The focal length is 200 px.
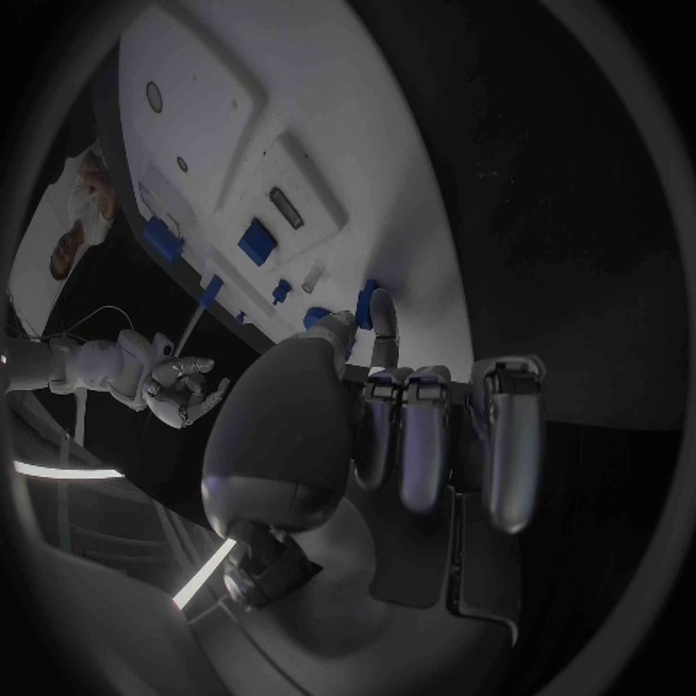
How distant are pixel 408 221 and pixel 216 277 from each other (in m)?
0.24

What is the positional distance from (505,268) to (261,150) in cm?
14.3

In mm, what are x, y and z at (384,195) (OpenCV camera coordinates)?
(16, -58, 81)

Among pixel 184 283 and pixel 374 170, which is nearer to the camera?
pixel 374 170

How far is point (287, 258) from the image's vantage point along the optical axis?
0.14 m

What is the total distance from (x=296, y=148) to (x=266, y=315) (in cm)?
20.2

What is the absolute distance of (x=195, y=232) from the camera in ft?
0.59

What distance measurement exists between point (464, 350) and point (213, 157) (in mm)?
207

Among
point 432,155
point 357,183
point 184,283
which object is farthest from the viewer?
point 184,283

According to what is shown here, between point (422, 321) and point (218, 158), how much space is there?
0.543 feet

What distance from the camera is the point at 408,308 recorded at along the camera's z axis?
0.448 ft

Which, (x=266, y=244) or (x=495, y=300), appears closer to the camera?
(x=495, y=300)

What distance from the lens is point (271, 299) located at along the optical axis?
23.3 centimetres

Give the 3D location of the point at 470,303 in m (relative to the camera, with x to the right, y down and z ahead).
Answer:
(0.079, -0.024, 0.113)

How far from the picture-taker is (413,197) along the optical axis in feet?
0.25

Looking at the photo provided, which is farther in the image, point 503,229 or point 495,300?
point 495,300

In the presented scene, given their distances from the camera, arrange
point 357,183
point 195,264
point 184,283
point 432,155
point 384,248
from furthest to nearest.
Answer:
point 184,283, point 195,264, point 384,248, point 357,183, point 432,155

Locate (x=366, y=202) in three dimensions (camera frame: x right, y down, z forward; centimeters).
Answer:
(0.8, -5.9, 8.9)

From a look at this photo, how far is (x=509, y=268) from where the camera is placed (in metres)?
0.08

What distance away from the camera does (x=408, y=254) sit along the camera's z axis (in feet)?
0.34

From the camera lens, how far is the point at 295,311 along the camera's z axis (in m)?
0.23

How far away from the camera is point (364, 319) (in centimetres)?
12.9

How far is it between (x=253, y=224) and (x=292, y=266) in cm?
4.9
